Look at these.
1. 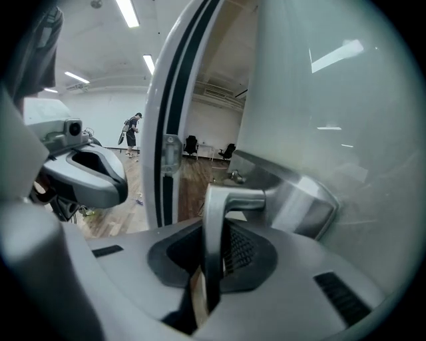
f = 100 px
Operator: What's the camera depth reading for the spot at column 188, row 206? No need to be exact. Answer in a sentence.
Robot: That's 1.6 m.
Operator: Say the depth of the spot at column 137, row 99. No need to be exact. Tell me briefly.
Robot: Estimated at 3.3 m.
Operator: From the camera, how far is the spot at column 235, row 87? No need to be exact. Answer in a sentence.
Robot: I'd say 3.5 m.
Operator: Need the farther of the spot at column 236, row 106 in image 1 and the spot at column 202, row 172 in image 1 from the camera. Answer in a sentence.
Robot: The spot at column 236, row 106 in image 1 is further.
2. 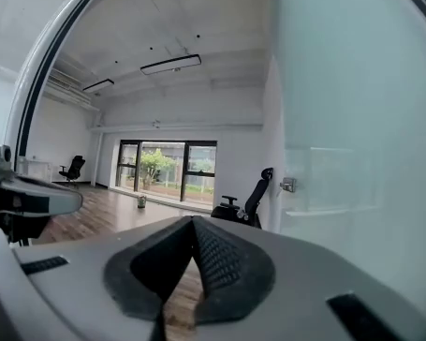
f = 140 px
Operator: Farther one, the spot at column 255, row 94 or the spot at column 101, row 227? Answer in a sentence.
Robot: The spot at column 255, row 94 is further away.
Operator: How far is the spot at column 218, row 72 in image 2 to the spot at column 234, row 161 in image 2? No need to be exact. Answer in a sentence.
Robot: It's about 2.1 m.
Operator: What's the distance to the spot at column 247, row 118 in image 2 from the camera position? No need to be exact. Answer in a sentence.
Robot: The spot at column 247, row 118 in image 2 sits about 3.0 m away.
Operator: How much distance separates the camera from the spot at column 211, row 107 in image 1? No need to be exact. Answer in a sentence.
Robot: Its depth is about 4.5 m.
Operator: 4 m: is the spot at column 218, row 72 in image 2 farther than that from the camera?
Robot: Nope
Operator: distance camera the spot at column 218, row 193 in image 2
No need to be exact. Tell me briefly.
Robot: Looks like 3.4 m.
